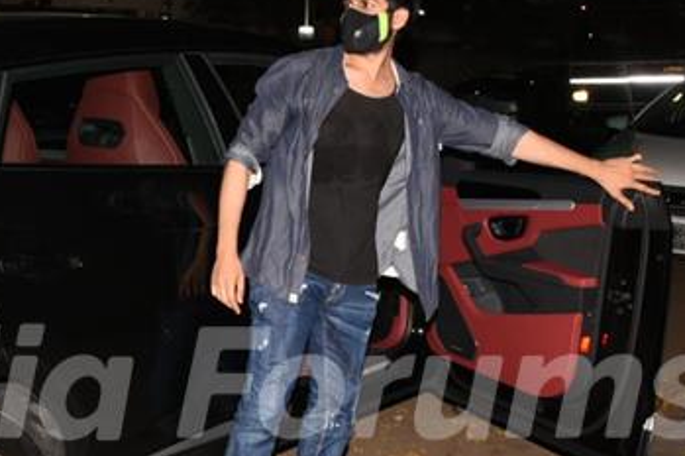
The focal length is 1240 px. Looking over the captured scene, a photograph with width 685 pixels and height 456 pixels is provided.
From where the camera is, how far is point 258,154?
139 inches

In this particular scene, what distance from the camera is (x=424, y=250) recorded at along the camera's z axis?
382cm

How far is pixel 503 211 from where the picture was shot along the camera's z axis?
4674mm

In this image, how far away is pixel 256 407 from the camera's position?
366 cm

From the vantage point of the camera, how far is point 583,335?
14.8 feet

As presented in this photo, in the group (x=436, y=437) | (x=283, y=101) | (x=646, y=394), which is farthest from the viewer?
(x=436, y=437)

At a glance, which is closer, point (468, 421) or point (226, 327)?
point (226, 327)

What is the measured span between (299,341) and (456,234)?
4.27 feet

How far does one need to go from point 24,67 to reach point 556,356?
2.24 m

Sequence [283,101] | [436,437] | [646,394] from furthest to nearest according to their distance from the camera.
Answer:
1. [436,437]
2. [646,394]
3. [283,101]

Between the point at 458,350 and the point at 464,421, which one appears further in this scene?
the point at 464,421

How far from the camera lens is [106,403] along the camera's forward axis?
137 inches

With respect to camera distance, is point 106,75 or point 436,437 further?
point 436,437

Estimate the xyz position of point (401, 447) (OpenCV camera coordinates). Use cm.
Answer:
(26, 98, 561)

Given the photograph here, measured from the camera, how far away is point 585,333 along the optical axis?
4487 mm

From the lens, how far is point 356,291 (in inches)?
148

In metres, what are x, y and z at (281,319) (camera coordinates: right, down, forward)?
(-0.18, 0.27, 3.64)

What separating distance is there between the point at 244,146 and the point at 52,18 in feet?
2.62

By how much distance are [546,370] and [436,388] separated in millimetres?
464

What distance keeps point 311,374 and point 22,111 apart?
1220 millimetres

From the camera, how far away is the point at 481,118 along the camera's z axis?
3942mm

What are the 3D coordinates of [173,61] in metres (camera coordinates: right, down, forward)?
(-0.54, -0.54, 3.99)

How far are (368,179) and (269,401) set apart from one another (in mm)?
712
